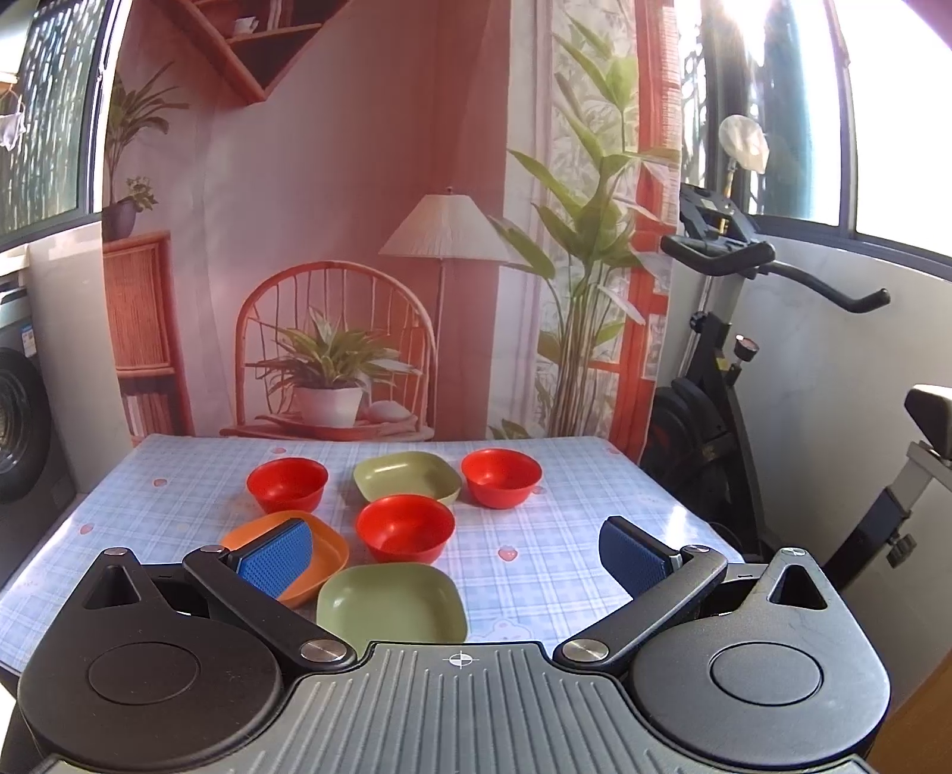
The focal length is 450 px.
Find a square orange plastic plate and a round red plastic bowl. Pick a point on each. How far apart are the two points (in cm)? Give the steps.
Square orange plastic plate: pixel (325, 551), depth: about 51.1 cm
Round red plastic bowl: pixel (406, 528), depth: about 56.9 cm
Difference in the image plane: about 9.7 cm
Depth difference = 56.9 - 51.1 = 5.8 cm
Total distance = sqrt(difference in the image plane^2 + depth difference^2) = sqrt(9.7^2 + 5.8^2) = 11.3 cm
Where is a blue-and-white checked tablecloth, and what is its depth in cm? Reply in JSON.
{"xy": [566, 536], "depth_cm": 58.3}
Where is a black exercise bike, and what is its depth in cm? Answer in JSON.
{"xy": [721, 362], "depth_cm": 87.1}
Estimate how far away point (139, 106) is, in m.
0.577
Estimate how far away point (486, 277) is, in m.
0.831
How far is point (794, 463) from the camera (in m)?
0.898
